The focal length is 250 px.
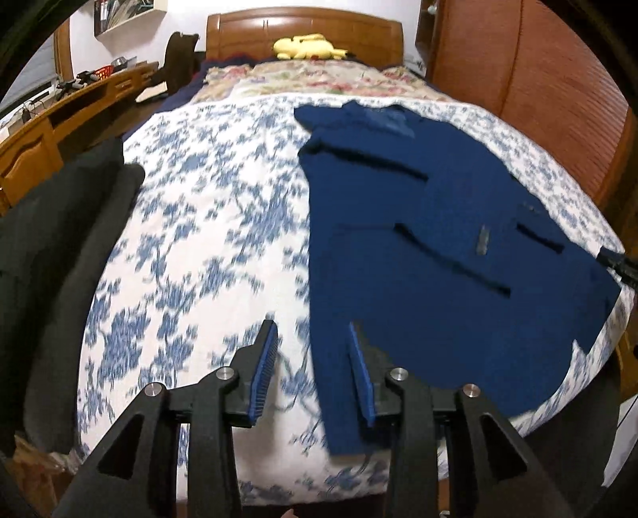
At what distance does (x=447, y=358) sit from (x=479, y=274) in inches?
4.04

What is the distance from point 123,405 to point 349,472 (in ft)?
0.505

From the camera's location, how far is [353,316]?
0.529ft

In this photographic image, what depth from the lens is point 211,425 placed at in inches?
2.12

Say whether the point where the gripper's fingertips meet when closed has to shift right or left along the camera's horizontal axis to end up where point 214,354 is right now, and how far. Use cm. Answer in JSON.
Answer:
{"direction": "left", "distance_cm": 6.2}

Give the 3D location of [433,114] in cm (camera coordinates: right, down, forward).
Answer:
(38.9, -49.8, 60.7)

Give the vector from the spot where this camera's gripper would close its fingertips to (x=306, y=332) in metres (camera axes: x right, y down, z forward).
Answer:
(-0.003, 0.007, 0.032)

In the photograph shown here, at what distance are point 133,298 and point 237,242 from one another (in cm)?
11.3

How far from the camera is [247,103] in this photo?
58.3 cm

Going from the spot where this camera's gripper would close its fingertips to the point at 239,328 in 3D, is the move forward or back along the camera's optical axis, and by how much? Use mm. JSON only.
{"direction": "forward", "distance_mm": 29}

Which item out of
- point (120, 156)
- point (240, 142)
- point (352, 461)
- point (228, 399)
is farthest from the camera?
point (240, 142)

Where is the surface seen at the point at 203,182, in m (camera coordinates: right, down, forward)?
(-0.150, -0.121, 0.306)

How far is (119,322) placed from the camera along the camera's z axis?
0.159 m

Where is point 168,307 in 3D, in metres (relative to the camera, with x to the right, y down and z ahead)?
(-0.114, 0.030, 0.172)

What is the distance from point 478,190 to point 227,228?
353mm

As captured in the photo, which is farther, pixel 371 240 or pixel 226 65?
pixel 226 65

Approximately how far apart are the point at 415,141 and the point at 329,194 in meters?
0.260

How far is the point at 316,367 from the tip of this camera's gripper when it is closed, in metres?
0.023

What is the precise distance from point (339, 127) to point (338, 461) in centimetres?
45.1

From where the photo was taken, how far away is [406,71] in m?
1.250

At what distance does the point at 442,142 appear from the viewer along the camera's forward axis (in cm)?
39.1

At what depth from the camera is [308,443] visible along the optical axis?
10.9 cm

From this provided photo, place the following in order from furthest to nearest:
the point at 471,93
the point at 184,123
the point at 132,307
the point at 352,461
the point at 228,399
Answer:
1. the point at 471,93
2. the point at 184,123
3. the point at 132,307
4. the point at 352,461
5. the point at 228,399

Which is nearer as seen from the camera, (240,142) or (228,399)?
(228,399)

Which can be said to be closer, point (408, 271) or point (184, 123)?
point (408, 271)

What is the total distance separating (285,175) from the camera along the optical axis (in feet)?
1.011

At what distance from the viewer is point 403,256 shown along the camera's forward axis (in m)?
0.209
